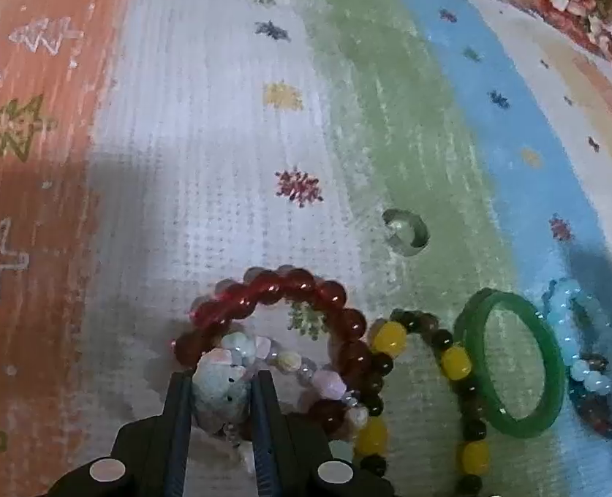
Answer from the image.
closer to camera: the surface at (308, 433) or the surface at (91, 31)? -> the surface at (308, 433)
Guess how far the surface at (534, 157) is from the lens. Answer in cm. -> 30.5 centimeters
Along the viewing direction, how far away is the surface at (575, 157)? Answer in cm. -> 34.0 centimeters
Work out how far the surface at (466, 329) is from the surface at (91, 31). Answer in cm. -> 25.0 centimeters
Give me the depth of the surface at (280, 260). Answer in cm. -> 18.1 centimeters
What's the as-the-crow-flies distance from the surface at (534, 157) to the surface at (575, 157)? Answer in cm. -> 7.6 centimeters
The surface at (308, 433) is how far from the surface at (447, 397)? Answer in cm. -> 11.5 centimeters
